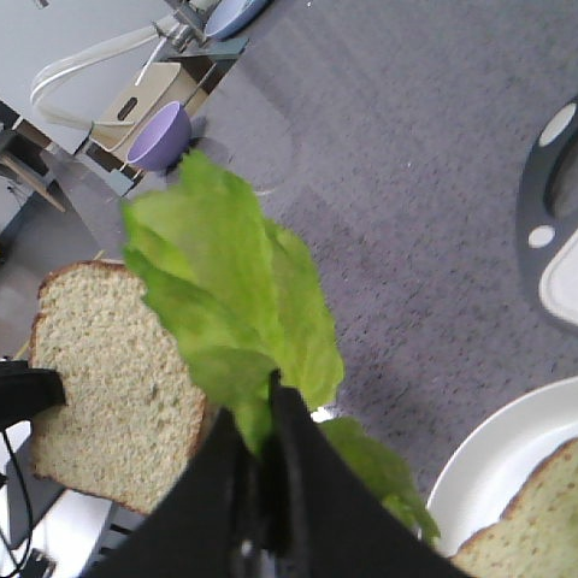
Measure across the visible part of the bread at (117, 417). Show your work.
Physical span ≈ 13.0 cm
Opposite edges: (116, 263), (119, 502)
Apparent span = √((119 - 116)² + (502 - 263)²) = 239 px
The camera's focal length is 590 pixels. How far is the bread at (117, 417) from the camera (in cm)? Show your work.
Depth = focal length · physical span / apparent span = 590 · 13.0 / 239 = 32.1 cm
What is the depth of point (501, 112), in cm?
47.3
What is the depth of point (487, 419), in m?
0.30
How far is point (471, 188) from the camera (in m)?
0.45
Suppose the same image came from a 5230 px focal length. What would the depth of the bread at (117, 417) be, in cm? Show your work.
Depth = focal length · physical span / apparent span = 5230 · 13.0 / 239 = 284.5 cm
